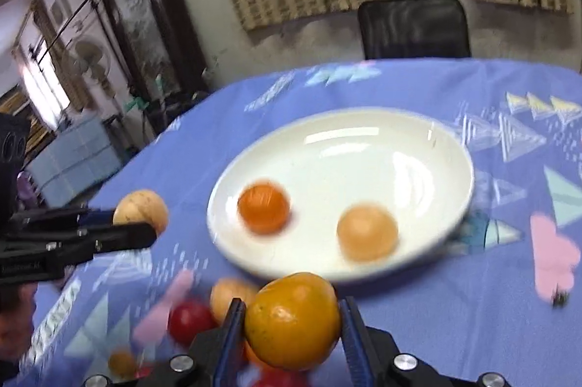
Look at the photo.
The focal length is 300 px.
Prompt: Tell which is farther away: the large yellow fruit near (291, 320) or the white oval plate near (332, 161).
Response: The white oval plate

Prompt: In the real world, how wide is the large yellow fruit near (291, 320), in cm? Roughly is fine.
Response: About 4 centimeters

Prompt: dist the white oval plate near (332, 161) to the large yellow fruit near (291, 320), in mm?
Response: About 266 millimeters

